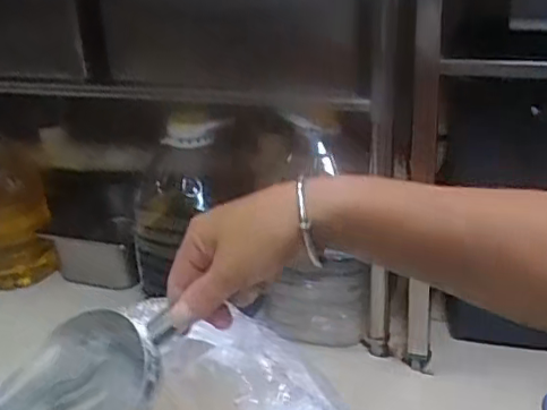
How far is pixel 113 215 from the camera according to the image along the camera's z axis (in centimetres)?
171.3

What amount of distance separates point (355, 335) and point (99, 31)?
751 millimetres

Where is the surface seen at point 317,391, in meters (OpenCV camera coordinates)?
(0.036, 0.153, 0.556)

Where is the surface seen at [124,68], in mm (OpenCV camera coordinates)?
(-283, -259, 1293)

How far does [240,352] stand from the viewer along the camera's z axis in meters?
0.586

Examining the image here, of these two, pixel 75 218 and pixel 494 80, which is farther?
pixel 75 218

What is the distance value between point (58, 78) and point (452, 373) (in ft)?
3.091

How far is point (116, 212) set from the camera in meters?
1.707

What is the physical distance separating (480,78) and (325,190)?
0.698m

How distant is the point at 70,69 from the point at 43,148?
0.403 meters

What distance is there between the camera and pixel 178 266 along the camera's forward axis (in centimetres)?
43.8

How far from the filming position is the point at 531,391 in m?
1.247

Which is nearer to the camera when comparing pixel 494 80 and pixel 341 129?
pixel 494 80

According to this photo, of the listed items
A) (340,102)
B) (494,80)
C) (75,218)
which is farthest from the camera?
(75,218)

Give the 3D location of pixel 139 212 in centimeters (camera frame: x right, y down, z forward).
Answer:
(-26.1, 1.4, 133.1)

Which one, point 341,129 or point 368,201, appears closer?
point 368,201

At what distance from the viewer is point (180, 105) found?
1.365 metres

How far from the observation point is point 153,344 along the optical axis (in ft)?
1.425

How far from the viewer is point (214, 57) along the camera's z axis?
49.38 inches

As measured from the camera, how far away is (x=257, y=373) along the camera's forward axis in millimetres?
564

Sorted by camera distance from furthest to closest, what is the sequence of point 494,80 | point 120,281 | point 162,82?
point 120,281, point 162,82, point 494,80

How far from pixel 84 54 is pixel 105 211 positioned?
1.773 ft

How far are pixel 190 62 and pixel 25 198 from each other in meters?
0.585
